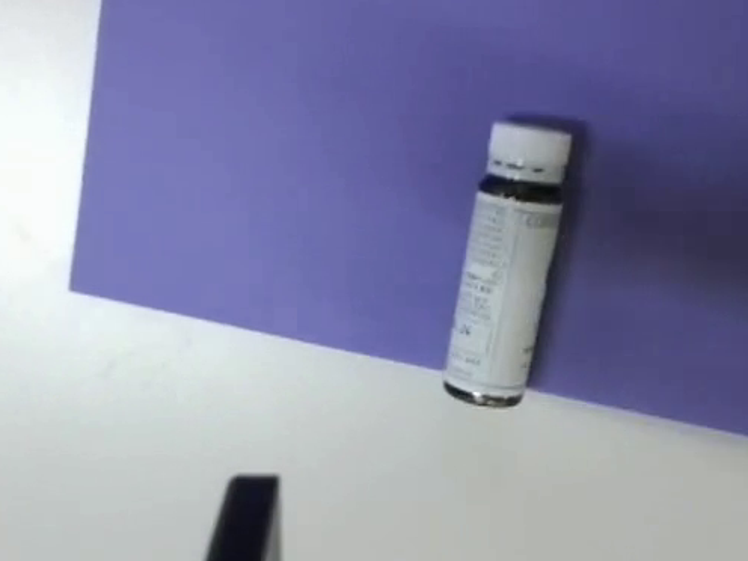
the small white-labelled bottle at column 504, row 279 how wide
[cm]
2.5 centimetres wide.

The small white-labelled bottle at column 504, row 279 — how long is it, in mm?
I'd say 81 millimetres.

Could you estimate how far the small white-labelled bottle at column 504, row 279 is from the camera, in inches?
The camera is 12.3 inches from the small white-labelled bottle at column 504, row 279.

